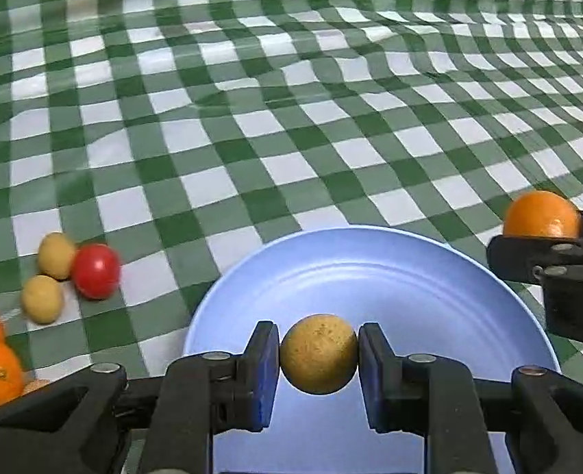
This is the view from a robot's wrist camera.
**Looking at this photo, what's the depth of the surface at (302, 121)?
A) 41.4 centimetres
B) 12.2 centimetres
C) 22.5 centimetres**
A)

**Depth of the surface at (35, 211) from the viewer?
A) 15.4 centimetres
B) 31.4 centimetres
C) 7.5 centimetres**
B)

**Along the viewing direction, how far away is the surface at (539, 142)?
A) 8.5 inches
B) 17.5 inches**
B)

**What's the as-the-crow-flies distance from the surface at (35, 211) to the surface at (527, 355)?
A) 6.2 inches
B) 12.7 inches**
B)

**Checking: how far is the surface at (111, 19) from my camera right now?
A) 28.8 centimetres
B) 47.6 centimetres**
B)

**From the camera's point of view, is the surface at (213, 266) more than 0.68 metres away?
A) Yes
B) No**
B)

